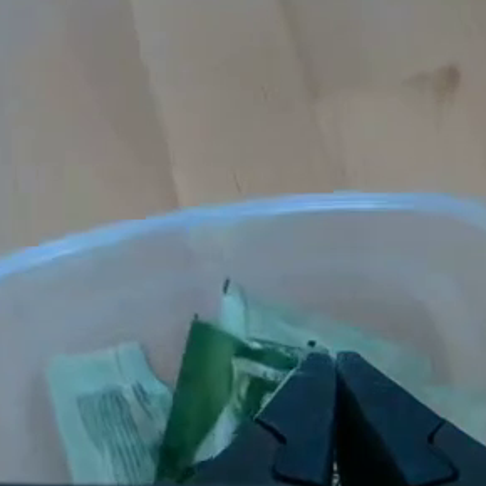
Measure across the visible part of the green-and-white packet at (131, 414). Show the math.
Actual span ≈ 3.0 cm
Endpoints: (60, 428), (170, 407)
Span in the image = sqrt((170 - 60)^2 + (428 - 407)^2) = 112 px
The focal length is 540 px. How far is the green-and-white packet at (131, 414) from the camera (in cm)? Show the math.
Depth = focal length * actual span / span in the image = 540 * 3.0 / 112 = 14.5 cm
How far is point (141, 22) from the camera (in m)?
0.18
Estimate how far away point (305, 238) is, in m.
0.16
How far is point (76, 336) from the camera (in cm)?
16.1
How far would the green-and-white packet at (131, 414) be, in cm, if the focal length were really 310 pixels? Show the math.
Depth = focal length * actual span / span in the image = 310 * 3.0 / 112 = 8.3 cm
